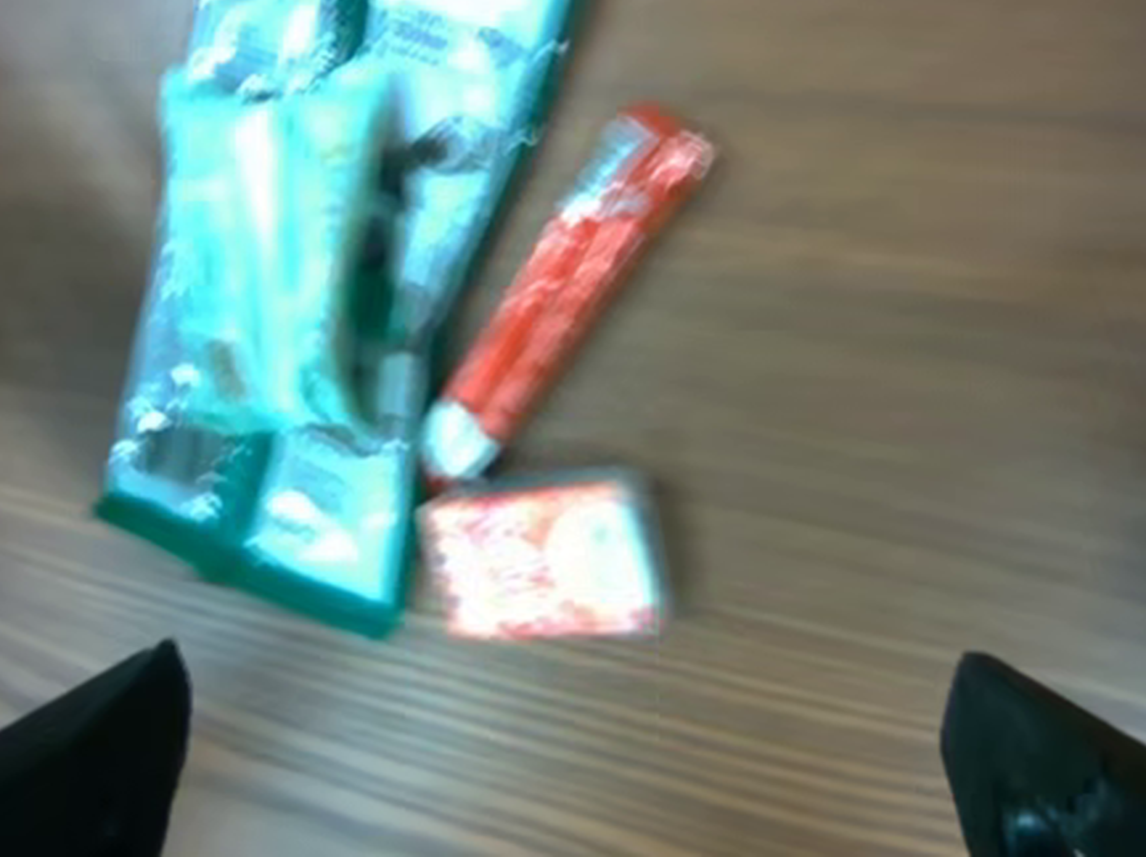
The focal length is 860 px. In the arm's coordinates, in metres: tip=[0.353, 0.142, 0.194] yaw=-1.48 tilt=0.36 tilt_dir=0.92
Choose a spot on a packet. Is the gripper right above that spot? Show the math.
Packet: at (647, 167)
Where the gripper would land: (731, 372)
Gap right in the image ≈ -0.027 m
Gap up in the image ≈ 0.066 m
Image right, in the arm's axes = (cos(yaw), sin(yaw)) = (cos(-1.48), sin(-1.48)) = (0.091, -0.996)
Image up, in the arm's axes = (-sin(yaw), cos(yaw)) = (0.996, 0.091)
Move = gap right × image right + gap up × image up = -0.027 × (0.091, -0.996) + 0.066 × (0.996, 0.091) = (0.063, 0.033) m
Goal = tip + move = (0.353, 0.142) + (0.063, 0.033) = (0.416, 0.175) m
Distance to move = √(0.063² + 0.033²) = 0.071 m
Lined up (within 0.02 m)? 0.071 ≥ 0.02, so no
